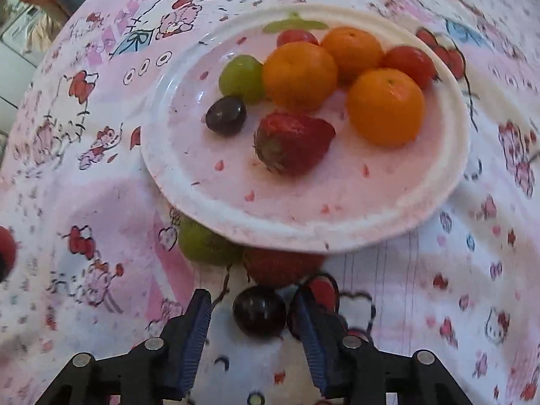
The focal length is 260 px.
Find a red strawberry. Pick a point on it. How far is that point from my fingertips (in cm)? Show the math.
Where the fingertips would meet: at (254, 300), depth ≈ 12.9 cm
Red strawberry: at (291, 143), depth ≈ 11.1 cm
Forward = object depth - fingertip depth = 11.1 - 12.9 = -1.8 cm
Right of the fingertips ≈ 1.7 cm
Down from the fingertips ≈ -7.6 cm
Total distance = √(forward² + right² + down²) = √((-1.8)² + 1.7² + (-7.6)²) = 8.0 cm
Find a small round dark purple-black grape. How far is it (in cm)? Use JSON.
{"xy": [225, 117], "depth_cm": 13.9}
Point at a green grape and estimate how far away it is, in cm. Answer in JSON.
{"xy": [241, 78], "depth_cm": 13.5}
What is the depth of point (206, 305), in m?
0.106
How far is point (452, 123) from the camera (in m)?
0.097
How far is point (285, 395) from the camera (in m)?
0.099
